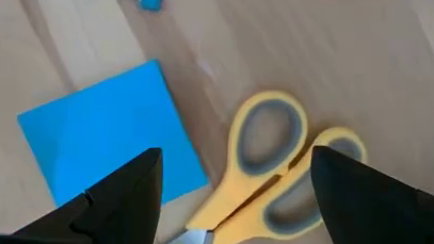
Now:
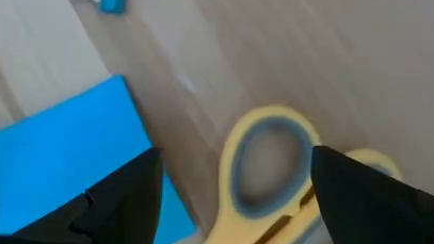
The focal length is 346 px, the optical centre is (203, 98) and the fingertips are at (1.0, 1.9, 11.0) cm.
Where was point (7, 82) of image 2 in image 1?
[63, 60]
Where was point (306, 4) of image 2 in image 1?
[304, 12]
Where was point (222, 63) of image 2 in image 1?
[235, 54]
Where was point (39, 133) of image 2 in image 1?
[91, 102]
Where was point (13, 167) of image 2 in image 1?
[72, 129]
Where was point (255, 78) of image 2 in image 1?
[260, 66]
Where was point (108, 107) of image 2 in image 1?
[143, 86]
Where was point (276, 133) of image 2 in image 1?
[273, 111]
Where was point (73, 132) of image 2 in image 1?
[117, 103]
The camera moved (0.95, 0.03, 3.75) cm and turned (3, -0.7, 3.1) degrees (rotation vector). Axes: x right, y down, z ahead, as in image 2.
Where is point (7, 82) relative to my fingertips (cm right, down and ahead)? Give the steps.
Match in image 1: (63, 60)
Lens distortion: small
Corrected for the turn = (63, 60) rotated by (-3, 0.7, -3.1) degrees = (67, 86)
Shift in x = 67 − 7 = 60 px
Pixels from centre = 67 − 203 = -136 px
Depth = (focal length × move right − pixels from centre × move ahead) ÷ shift = (346 × 0.95 − (-136) × 3.75) ÷ 60 = (328.7 − (-510)) ÷ 60 = 838.7 ÷ 60 = 14.0 cm
Right of the camera = (x − centre x) × depth ÷ focal length = (7 − 203) × 14.0 ÷ 346 = -7.9 cm
Down from the camera = (y − centre y) × depth ÷ focal length = (82 − 98) × 14.0 ÷ 346 = -0.6 cm
From the fingertips = (right, down, depth) − fingertips = (-7.9, -0.6, 14.0) − (1.0, 1.9, 11.0) = (-8.9, -2.5, 3.0) cm
Between the fingers? no
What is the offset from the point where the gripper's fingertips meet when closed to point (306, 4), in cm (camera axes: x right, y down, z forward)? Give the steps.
Match in image 1: (304, 12)
Lens distortion: small
Corrected for the turn = (304, 12) rotated by (-3, 0.7, -3.1) degrees = (303, 25)
Shift in y = 25 − 4 = 21 px
Pixels from centre = 25 − 98 = -73 px
Depth = (focal length × move down − pixels from centre × move ahead) ÷ shift = (346 × 0.03 − (-73) × 3.75) ÷ 21 = (10.38 − (-273.75)) ÷ 21 = 284.13 ÷ 21 = 13.5 cm
Right of the camera = (x − centre x) × depth ÷ focal length = (306 − 203) × 13.5 ÷ 346 = 4.0 cm
Down from the camera = (y − centre y) × depth ÷ focal length = (4 − 98) × 13.5 ÷ 346 = -3.7 cm
From the fingertips = (right, down, depth) − fingertips = (4.0, -3.7, 13.5) − (1.0, 1.9, 11.0) = (3.0, -5.6, 2.5) cm
Between the fingers? no
